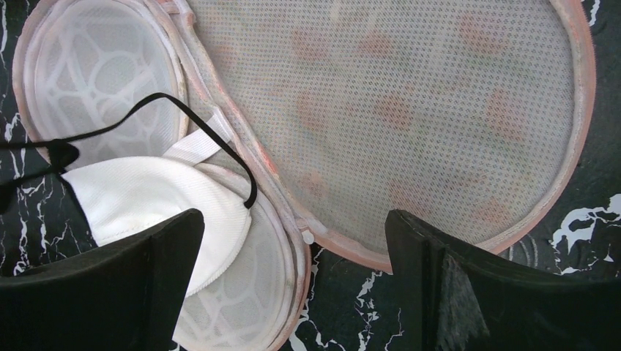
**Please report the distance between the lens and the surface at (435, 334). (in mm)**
About 95 millimetres.

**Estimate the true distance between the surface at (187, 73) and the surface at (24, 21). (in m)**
Around 0.207 metres, point to point.

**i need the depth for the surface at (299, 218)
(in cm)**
Maybe 22.4 centimetres.

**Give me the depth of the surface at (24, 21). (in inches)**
Depth: 11.8 inches.

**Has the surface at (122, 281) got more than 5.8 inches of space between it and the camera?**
No.

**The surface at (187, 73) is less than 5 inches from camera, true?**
No.

